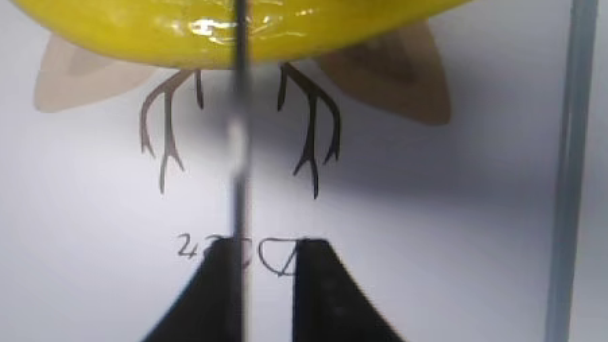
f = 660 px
Relative to where the jaws point in the wrist view, the blade at pixel <240, 82> is 4 mm up.
The side offset from the fingertips to the blade at pixel <240, 82> works out to 9 mm left.
As far as I can tell, the blade at pixel <240, 82> is 225 mm from the camera.
